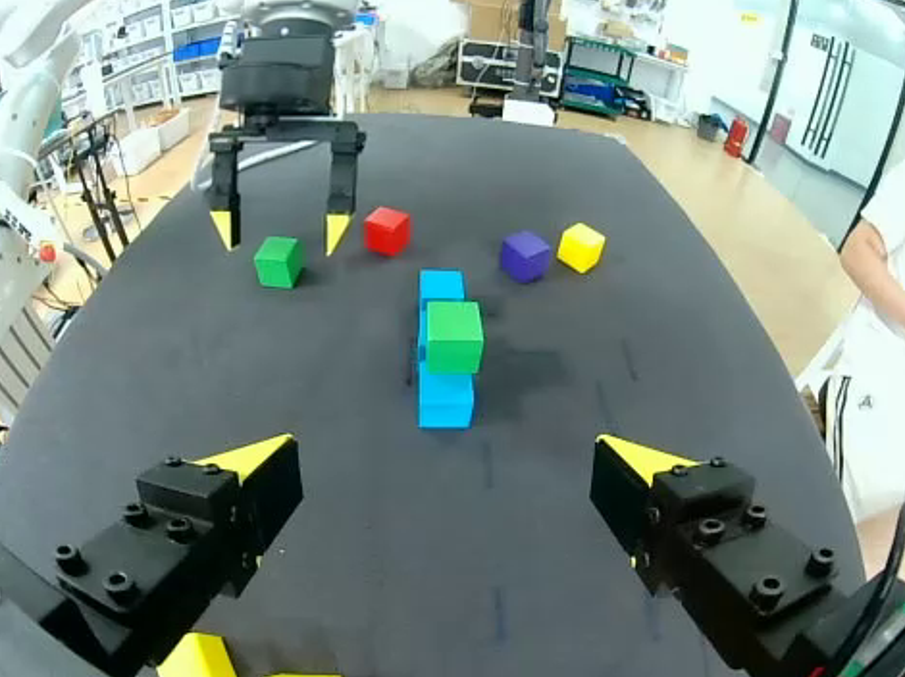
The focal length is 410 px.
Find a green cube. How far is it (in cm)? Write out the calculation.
Location: (455, 324)
Edges: (454, 302), (454, 374)
Size in the image = 374 - 302 = 72 px
Real size ≈ 4.0 cm
Depth = focal length * real size / size in the image = 410 * 4.0 / 72 = 22.8 cm
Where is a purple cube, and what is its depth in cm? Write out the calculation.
Location: (522, 254)
Edges: (506, 238), (543, 274)
Size in the image = sqrt((543 - 506)^2 + (274 - 238)^2) = 52 px
Real size ≈ 4.5 cm
Depth = focal length * real size / size in the image = 410 * 4.5 / 52 = 35.5 cm
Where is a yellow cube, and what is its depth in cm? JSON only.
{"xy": [584, 245], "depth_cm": 35.2}
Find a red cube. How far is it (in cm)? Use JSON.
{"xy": [386, 227], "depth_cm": 34.2}
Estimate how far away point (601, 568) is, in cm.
17.4
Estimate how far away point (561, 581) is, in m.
0.169
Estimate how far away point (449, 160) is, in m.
0.525
